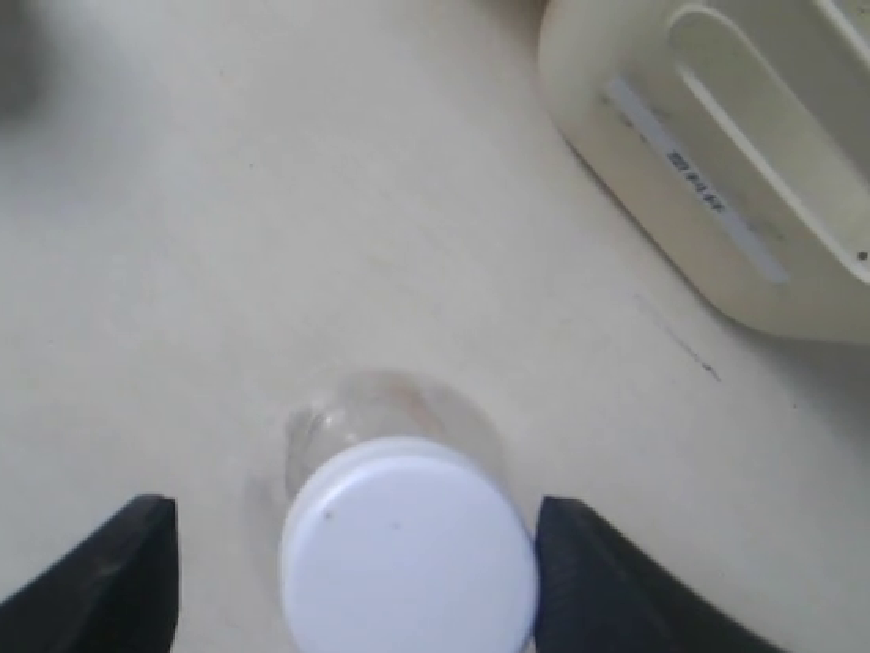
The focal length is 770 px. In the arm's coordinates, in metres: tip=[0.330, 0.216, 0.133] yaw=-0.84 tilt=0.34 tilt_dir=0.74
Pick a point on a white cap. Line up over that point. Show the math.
White cap: pixel (409, 595)
Spot straight below the gripper: (360, 550)
Offset right in the picture: about 0.007 m
Offset up in the picture: about -0.005 m
Picture right, in the arm's axes = (cos(yaw), sin(yaw)) = (cos(-0.84), sin(-0.84)) = (0.667, -0.745)
Picture up, in the arm's axes = (-sin(yaw), cos(yaw)) = (0.745, 0.667)
Move = offset right * picture right + offset up * picture up = 0.007 * (0.667, -0.745) + (-0.005) * (0.745, 0.667) = (0.001, -0.009) m
New position = tip + move = (0.330, 0.216) + (0.001, -0.009) = (0.331, 0.207) m
Distance to move = sqrt(0.001^2 + (-0.009)^2) = 0.009 m
Lined up to begin with (within 0.02 m)? 0.009 < 0.02, so yes
